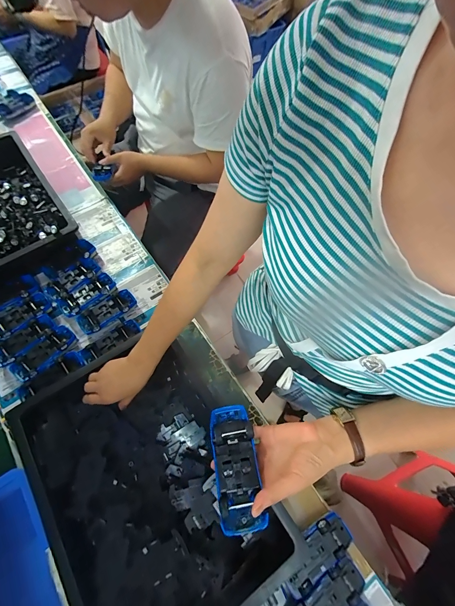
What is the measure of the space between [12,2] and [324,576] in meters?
1.11

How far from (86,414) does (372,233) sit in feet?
1.85

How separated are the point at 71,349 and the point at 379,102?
26.55 inches

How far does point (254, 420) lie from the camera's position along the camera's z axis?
1.835ft

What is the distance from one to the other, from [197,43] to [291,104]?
21.57 inches

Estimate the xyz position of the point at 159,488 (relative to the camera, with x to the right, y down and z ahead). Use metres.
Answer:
(-0.112, 0.306, 0.444)

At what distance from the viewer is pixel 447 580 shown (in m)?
0.59

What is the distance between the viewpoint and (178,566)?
0.38 metres

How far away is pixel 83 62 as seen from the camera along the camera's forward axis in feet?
4.74

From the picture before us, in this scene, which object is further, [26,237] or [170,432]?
[26,237]

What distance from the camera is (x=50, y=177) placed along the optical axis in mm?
835

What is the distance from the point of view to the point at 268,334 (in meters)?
0.40

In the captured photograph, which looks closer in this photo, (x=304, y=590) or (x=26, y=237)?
(x=304, y=590)

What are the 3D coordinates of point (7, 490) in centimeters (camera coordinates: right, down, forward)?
(-37.7, 32.1, 46.2)

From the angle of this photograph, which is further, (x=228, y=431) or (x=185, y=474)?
(x=185, y=474)

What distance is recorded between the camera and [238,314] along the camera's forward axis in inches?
18.40

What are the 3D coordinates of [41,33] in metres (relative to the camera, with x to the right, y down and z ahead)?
(-0.895, -1.300, 1.301)

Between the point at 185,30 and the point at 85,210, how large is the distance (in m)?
0.49

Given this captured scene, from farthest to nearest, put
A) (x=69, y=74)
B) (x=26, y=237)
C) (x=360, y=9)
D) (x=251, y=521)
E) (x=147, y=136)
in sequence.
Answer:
(x=69, y=74), (x=147, y=136), (x=26, y=237), (x=251, y=521), (x=360, y=9)

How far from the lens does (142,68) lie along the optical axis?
0.69 m

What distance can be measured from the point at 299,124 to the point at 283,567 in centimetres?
55.2

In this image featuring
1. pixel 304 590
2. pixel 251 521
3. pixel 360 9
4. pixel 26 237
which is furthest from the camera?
pixel 26 237

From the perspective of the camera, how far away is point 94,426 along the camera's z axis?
505 millimetres
